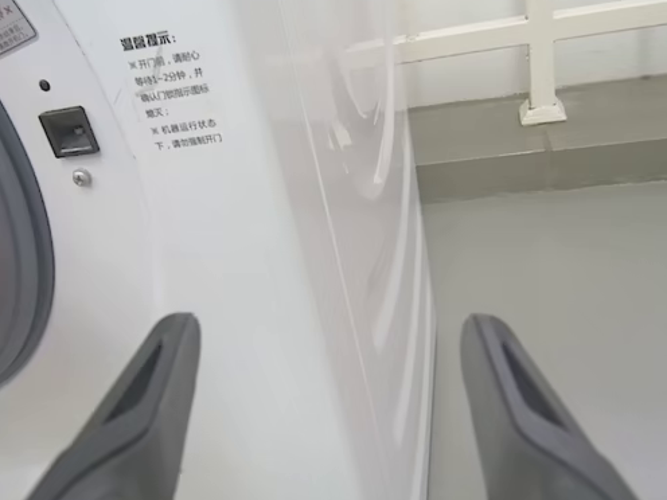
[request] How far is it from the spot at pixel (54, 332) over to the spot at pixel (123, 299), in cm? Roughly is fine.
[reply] 6 centimetres
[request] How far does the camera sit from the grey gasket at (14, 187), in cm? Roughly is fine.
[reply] 30 centimetres
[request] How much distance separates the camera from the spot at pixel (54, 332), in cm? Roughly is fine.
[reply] 36 centimetres
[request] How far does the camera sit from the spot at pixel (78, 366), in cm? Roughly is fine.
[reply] 37 centimetres
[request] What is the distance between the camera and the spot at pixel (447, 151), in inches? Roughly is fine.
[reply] 39 inches
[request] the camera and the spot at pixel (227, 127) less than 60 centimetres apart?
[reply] yes
